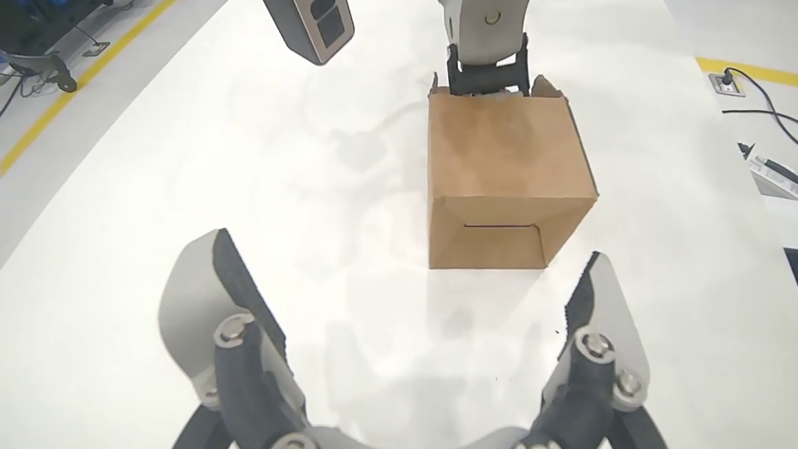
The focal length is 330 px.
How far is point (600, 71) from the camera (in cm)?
34.1
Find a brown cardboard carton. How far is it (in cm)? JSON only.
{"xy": [512, 187], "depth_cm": 16.4}
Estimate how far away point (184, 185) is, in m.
0.265
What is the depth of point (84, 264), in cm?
22.8
